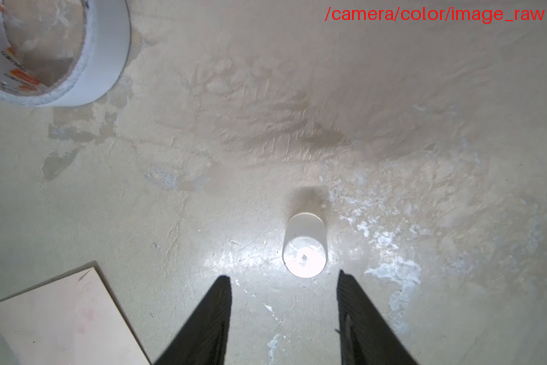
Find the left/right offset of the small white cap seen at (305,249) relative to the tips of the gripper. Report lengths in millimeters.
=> 12 millimetres to the right
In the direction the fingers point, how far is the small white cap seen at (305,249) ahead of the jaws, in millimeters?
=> 34 millimetres
